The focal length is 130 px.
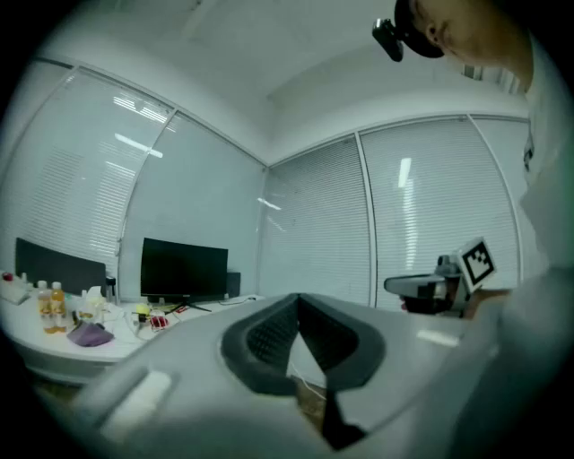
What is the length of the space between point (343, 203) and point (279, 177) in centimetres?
92.8

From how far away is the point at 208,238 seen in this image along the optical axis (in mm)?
1243

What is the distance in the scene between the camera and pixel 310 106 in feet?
5.228

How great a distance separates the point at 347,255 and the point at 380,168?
82.8 centimetres

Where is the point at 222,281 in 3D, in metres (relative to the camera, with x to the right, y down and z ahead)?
(-0.621, 0.491, 1.128)

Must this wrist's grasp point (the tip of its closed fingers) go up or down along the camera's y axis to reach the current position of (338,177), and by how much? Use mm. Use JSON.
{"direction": "up", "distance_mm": 551}

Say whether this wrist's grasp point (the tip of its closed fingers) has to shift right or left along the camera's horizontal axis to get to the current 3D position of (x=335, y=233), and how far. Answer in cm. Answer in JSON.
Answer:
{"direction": "right", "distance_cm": 39.7}

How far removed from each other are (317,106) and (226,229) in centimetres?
207.7

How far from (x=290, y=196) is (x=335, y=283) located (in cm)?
102.6

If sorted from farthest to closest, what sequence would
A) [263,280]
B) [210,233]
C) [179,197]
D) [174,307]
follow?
[263,280] → [210,233] → [179,197] → [174,307]

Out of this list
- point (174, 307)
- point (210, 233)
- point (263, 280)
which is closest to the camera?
point (174, 307)

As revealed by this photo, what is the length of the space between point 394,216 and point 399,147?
0.655 metres

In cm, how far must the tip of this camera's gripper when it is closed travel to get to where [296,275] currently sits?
126.1

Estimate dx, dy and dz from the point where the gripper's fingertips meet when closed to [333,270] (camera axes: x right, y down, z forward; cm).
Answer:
(36.4, 30.6, 100.4)

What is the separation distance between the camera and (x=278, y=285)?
1399 millimetres

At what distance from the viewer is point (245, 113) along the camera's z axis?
157.5 centimetres

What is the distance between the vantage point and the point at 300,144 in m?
1.591

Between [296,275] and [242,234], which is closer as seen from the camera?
[296,275]

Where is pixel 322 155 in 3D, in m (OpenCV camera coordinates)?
(0.358, -0.816, 1.373)

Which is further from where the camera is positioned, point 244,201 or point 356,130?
point 244,201

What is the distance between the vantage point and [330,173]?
1287 millimetres

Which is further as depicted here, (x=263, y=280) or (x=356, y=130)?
(x=263, y=280)

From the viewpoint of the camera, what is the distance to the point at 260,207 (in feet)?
5.853

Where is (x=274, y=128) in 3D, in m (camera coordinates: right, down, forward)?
(-0.259, -1.704, 1.980)

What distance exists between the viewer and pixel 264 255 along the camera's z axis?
1.586 m

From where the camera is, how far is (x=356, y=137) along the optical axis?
44.91 inches

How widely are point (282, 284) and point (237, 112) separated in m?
2.320
